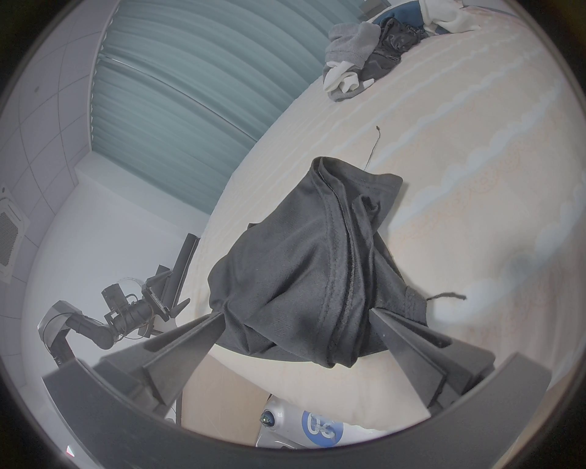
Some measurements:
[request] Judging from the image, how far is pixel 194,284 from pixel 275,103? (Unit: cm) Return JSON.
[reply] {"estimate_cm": 158.3}
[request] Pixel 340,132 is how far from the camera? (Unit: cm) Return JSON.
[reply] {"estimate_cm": 23.1}
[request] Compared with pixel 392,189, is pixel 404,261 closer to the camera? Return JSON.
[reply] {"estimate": true}
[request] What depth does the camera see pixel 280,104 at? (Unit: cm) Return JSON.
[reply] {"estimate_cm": 122.1}
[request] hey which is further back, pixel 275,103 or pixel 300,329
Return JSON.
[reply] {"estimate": "pixel 275,103"}
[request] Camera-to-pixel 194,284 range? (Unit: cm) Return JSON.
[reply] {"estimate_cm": 60.3}
